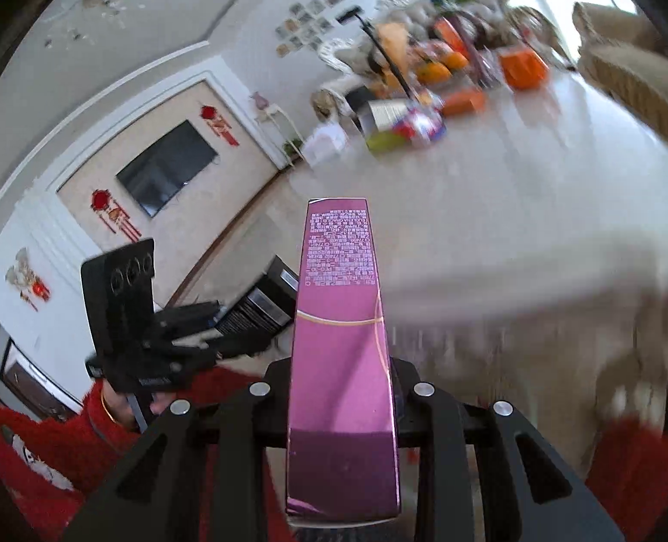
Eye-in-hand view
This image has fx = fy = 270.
Range to point <187, 418>? Tell me briefly.
It's about 0.07 m away.
How far away from the viewer does point <351, 72> sit? Tell me briefly.
Approximately 1.75 m.
how far between point <241, 91> and point <272, 159>
Tell me briefly.
It's about 1.18 m.
